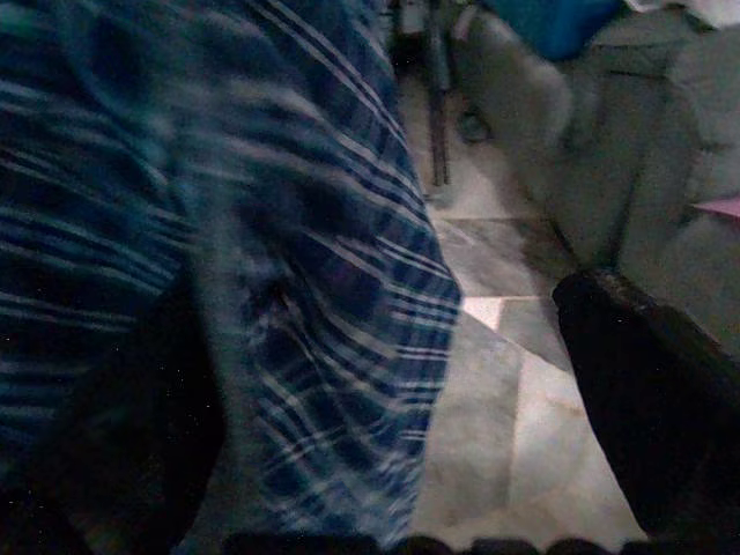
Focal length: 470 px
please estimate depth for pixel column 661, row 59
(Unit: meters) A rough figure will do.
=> 0.69 meters
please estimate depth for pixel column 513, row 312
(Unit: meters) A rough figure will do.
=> 0.98 meters
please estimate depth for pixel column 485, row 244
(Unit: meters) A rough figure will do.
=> 1.14 meters
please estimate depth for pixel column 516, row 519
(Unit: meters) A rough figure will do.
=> 0.73 meters
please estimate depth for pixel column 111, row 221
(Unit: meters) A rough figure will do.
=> 0.09 meters
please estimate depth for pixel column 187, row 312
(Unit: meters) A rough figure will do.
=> 0.07 meters
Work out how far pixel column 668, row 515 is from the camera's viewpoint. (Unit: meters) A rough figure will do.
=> 0.07 meters
